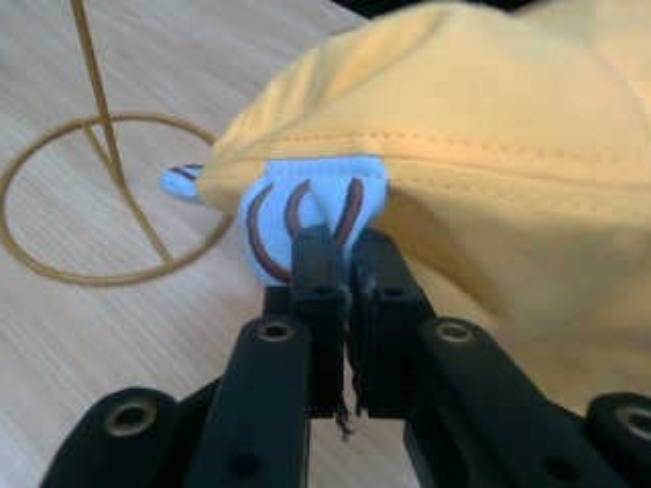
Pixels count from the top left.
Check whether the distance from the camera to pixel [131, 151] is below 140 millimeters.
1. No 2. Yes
1. No
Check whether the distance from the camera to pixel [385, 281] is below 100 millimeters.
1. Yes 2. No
1. Yes
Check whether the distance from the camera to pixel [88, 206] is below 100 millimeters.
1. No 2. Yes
1. No
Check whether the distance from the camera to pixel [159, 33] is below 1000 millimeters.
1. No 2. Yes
2. Yes
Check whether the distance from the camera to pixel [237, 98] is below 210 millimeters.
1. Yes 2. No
2. No
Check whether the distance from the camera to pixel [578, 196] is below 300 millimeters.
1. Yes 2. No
1. Yes
